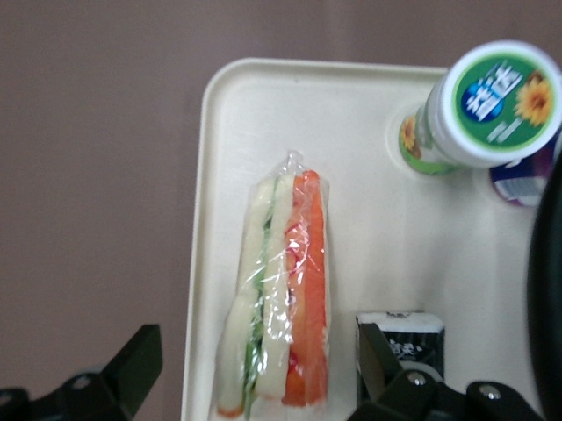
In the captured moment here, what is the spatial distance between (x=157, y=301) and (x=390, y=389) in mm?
202

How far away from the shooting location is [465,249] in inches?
9.21

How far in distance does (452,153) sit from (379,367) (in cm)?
10.8

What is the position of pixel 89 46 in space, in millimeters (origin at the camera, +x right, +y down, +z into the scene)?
(-146, -124, 250)

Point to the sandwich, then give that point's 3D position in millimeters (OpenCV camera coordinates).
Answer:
(278, 294), at (-3, 41, 166)

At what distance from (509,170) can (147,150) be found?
0.797 ft

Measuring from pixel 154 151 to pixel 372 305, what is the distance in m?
0.19

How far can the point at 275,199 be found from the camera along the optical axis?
198 millimetres

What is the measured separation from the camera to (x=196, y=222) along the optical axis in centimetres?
23.5

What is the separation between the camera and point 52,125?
0.25 m

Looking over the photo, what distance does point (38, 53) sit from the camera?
0.831 feet

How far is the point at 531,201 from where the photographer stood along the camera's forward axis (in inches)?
8.25

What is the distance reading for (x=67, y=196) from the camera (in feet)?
0.83

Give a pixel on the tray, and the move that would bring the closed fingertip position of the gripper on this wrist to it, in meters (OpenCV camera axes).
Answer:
[219,176], offset (-0.037, -0.078, 0.088)

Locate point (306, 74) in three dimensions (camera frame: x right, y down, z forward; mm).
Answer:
(15, -96, 237)

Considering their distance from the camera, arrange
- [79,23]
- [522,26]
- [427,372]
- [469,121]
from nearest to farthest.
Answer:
[427,372] → [469,121] → [522,26] → [79,23]

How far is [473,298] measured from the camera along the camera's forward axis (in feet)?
0.77

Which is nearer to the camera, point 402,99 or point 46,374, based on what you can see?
point 402,99

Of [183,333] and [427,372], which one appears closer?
[427,372]
